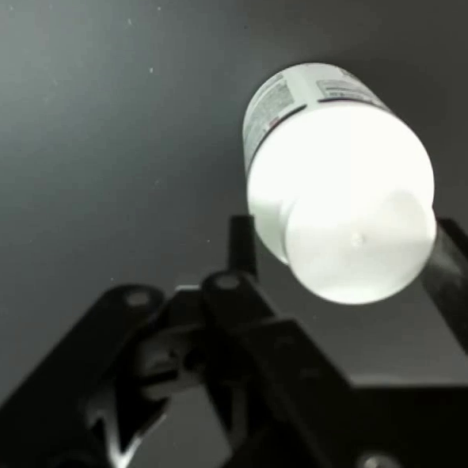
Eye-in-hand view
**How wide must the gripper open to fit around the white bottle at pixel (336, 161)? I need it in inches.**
about 2.0in

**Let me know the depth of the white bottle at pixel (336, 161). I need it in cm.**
about 14.8cm

